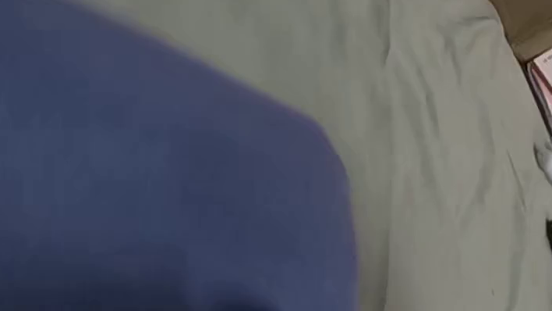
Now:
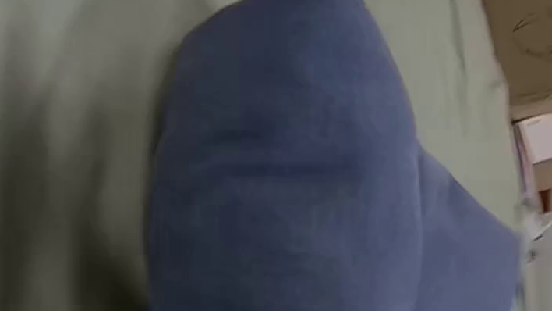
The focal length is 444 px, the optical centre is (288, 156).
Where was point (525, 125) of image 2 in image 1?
[540, 63]
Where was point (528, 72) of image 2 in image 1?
[525, 3]
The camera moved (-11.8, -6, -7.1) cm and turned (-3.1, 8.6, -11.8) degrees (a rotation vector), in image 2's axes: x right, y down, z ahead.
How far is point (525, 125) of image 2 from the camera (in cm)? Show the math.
In image 1: (540, 63)
Lens distortion: too large to triangulate
Depth ≈ 83.6 cm
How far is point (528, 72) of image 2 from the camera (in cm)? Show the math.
In image 1: (525, 3)
Lens distortion: too large to triangulate
Depth ≈ 80.3 cm
